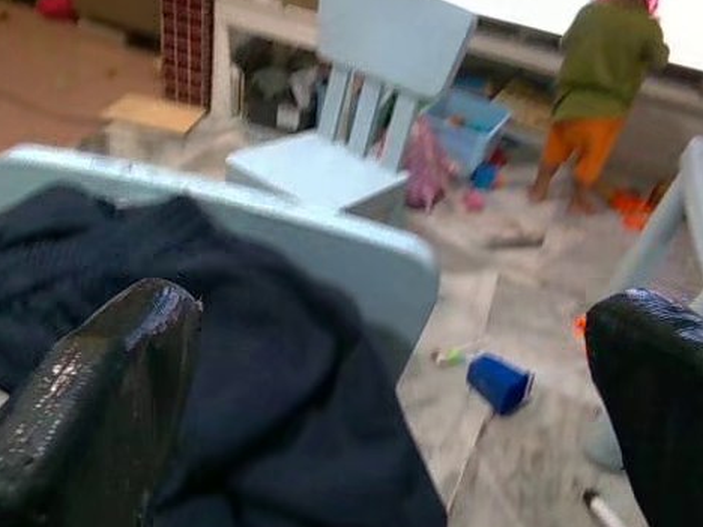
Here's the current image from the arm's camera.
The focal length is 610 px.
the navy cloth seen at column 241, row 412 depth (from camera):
26.4 cm
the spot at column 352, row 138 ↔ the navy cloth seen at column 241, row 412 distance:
110.9 cm
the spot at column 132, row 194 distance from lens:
44.5 cm
